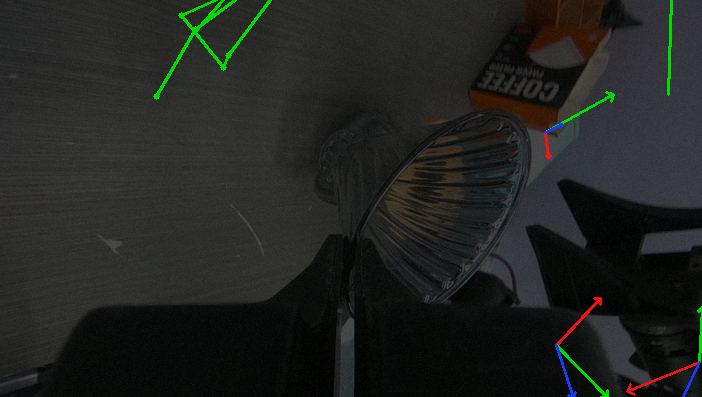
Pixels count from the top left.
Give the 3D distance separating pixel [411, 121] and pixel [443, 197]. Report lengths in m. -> 0.309 metres
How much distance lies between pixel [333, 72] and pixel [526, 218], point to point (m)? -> 0.695 metres
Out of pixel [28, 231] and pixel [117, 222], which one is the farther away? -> pixel [117, 222]
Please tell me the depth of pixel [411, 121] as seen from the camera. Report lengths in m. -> 0.467 metres
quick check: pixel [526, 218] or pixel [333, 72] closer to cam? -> pixel [333, 72]
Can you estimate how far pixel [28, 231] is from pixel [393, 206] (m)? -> 0.242 metres
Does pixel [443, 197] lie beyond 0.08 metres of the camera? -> yes
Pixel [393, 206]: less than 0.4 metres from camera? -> yes
